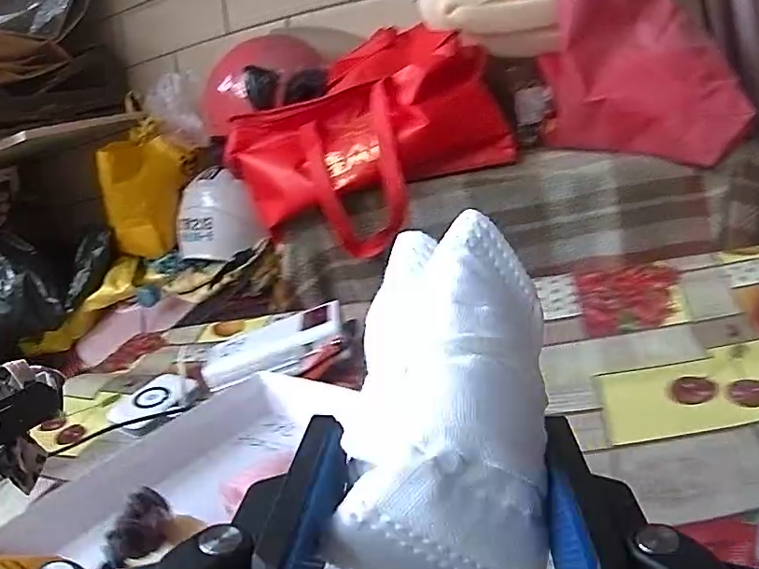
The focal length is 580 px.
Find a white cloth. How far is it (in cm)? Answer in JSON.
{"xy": [442, 515], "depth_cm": 9.3}
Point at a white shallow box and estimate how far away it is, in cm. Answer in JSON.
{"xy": [260, 418], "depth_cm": 48.4}
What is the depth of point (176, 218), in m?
0.973
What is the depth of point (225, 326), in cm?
71.1
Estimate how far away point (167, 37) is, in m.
1.069
